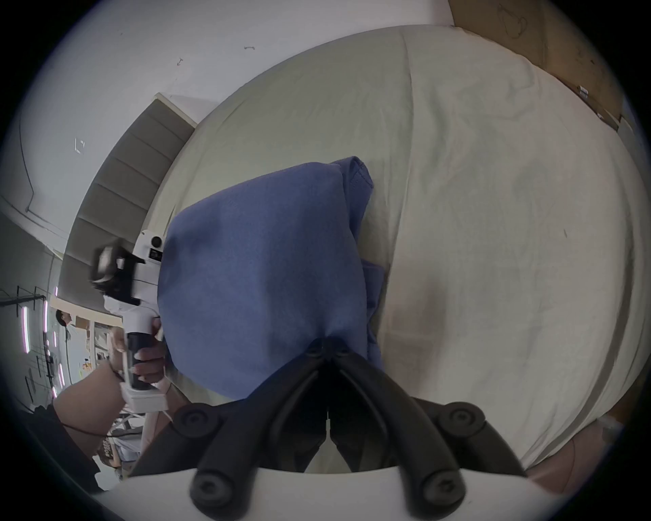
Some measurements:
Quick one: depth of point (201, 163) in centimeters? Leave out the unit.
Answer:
34.3
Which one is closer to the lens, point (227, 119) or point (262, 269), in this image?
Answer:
point (262, 269)
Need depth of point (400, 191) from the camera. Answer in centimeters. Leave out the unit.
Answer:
12.3
